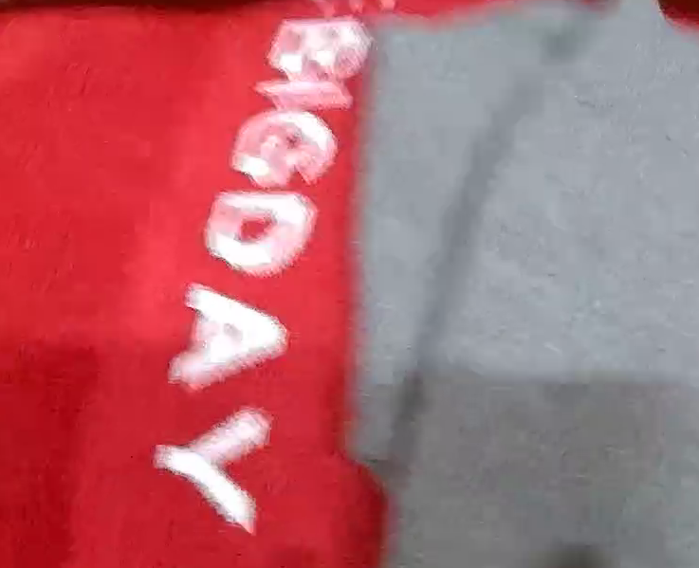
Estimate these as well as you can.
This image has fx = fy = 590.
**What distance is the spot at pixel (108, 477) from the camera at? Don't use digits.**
One hundred eighty millimetres.

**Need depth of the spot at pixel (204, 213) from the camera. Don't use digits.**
Two hundred thirteen millimetres.

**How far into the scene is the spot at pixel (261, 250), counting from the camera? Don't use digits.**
One hundred ninety-nine millimetres.

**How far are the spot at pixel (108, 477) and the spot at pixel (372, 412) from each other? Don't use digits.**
Ninety-five millimetres.

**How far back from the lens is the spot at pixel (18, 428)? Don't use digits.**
One hundred eighty-three millimetres.

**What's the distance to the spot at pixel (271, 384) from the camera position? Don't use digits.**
One hundred eighty millimetres.

